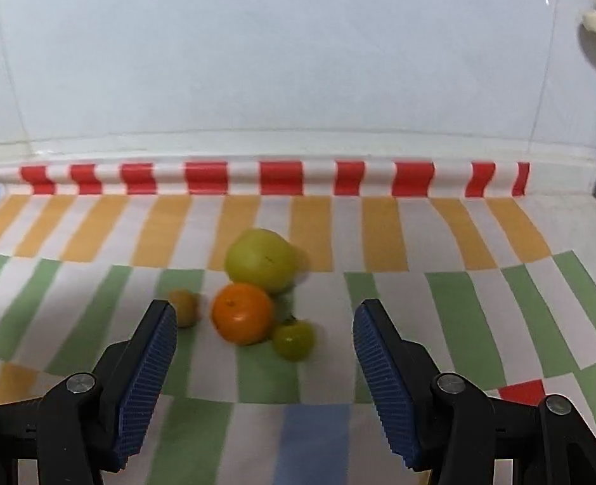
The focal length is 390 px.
[request] quick check: pixel (285, 459) or pixel (355, 73) closer to cam? Tell me briefly.
[reply] Comparing pixel (285, 459) with pixel (355, 73), the nearer to the camera is pixel (285, 459).
[request] Order pixel (503, 322) and pixel (142, 470) by distance to the camera: which is closest? Tell me briefly.
[reply] Checking pixel (503, 322) against pixel (142, 470), the one with less depth is pixel (142, 470).
[request] is pixel (519, 204) nearer to camera compared to pixel (44, 289)
[reply] Nope
[request] need distance pixel (44, 289) to pixel (519, 204)
Tell me briefly.
[reply] Straight-line distance, pixel (44, 289) to pixel (519, 204): 18.7 inches.
[request] So how far is pixel (285, 459) from pixel (355, 73)? Tell me briefly.
[reply] The segment joining pixel (285, 459) and pixel (355, 73) has a length of 12.5 inches.
